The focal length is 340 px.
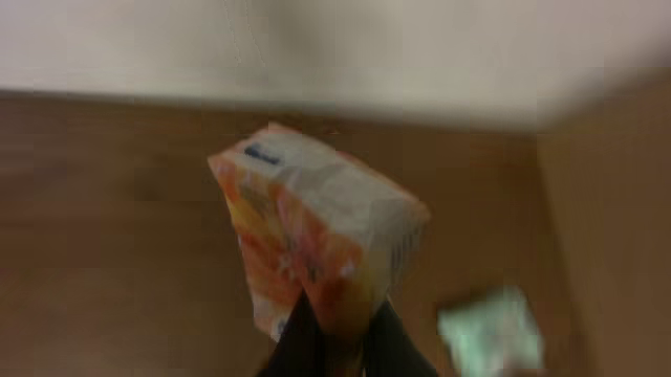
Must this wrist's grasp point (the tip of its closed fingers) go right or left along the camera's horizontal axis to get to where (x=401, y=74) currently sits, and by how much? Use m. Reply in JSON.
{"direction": "right", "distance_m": 0.076}

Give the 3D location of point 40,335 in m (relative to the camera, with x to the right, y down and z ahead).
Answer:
(-0.232, 0.118, 0.268)

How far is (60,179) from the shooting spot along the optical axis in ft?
0.976

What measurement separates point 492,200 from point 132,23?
1.482 feet

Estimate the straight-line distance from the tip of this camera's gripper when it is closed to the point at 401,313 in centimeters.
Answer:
31.6

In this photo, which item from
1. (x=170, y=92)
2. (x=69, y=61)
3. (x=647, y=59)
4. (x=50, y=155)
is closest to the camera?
(x=69, y=61)

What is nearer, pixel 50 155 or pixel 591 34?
pixel 50 155

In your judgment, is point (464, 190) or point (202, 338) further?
point (464, 190)

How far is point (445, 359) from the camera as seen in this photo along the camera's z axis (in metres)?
0.387

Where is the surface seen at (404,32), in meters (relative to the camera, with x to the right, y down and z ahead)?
(0.065, -0.139, 0.307)

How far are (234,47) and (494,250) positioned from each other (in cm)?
39.6

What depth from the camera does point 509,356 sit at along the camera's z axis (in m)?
0.388

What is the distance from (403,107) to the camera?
0.444 meters

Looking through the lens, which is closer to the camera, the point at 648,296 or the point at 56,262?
the point at 56,262

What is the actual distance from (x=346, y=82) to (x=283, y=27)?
0.112 metres

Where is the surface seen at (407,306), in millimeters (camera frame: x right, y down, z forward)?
(85, 136, 387)

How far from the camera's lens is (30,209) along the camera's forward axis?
285mm

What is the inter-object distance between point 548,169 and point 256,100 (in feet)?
1.452

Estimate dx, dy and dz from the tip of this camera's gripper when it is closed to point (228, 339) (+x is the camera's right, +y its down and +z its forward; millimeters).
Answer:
(-97, 107, 219)

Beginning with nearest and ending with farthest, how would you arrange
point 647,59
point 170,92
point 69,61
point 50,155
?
point 69,61
point 50,155
point 170,92
point 647,59

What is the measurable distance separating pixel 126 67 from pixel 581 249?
597 millimetres

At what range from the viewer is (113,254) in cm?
29.8

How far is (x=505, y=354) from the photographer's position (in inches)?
15.20

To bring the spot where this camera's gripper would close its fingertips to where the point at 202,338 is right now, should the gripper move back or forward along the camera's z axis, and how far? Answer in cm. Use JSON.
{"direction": "forward", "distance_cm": 21.2}

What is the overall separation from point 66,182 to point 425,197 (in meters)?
0.378

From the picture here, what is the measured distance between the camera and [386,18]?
0.285 m

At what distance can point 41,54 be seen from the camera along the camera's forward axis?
0.261m
